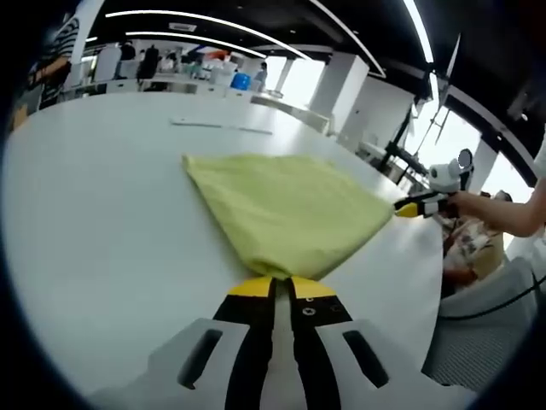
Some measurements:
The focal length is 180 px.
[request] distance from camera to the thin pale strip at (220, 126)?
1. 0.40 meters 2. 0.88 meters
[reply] 1.
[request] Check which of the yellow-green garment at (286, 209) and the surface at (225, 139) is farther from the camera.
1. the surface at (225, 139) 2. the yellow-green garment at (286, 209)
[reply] 1.
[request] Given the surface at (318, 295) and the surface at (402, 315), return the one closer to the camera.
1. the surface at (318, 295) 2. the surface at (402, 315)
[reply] 1.
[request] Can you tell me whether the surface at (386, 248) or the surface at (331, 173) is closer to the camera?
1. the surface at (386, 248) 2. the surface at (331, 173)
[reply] 1.
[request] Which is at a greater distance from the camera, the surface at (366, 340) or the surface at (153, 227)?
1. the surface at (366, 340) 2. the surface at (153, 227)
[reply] 2.
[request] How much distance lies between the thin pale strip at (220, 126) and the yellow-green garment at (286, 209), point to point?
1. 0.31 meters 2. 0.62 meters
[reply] 1.
